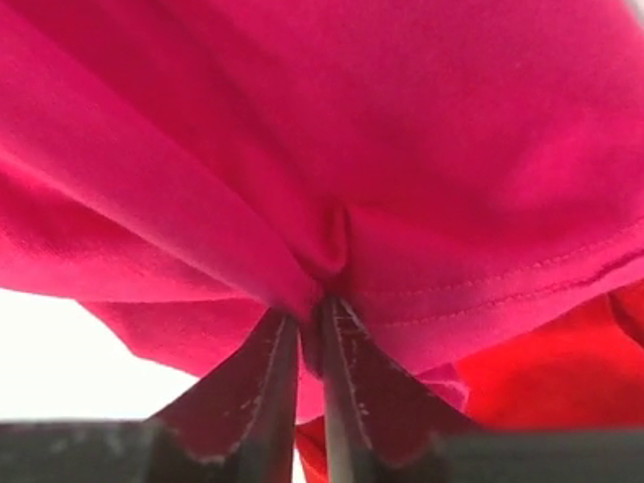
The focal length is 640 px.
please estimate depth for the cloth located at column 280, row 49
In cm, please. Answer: about 12.7 cm
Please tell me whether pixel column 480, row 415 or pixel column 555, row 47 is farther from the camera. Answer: pixel column 480, row 415
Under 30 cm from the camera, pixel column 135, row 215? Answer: yes
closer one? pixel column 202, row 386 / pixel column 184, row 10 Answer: pixel column 202, row 386
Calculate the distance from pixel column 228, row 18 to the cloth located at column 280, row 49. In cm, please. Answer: about 1.2 cm
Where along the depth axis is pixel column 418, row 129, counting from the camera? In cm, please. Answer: about 13.9 cm
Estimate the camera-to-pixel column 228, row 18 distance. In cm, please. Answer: about 12.2 cm
